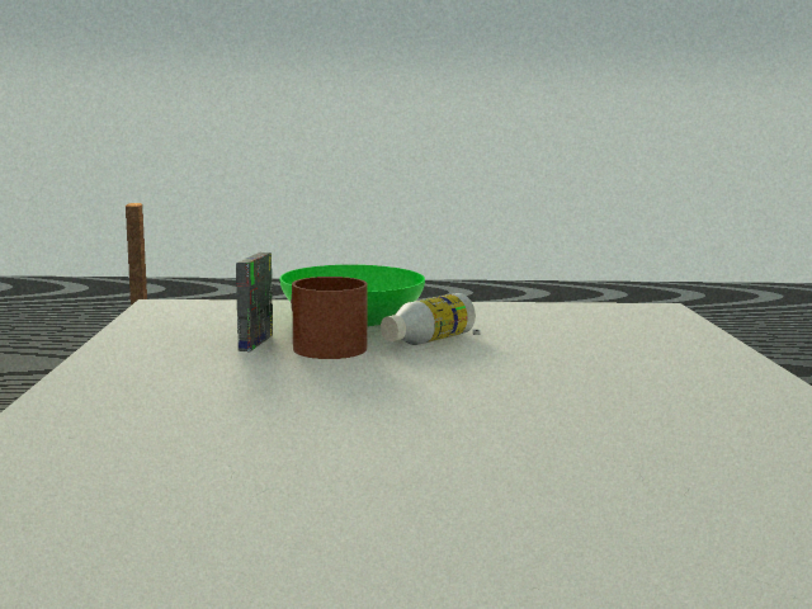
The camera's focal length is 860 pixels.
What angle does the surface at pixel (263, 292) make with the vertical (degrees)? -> 0
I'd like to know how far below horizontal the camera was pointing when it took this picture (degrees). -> 13
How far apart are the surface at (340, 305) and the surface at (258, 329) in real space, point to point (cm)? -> 11.9
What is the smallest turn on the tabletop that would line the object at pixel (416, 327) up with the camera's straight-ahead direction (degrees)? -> 45
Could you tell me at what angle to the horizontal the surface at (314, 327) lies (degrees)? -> 90
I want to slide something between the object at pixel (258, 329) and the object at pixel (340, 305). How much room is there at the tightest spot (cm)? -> 2.3
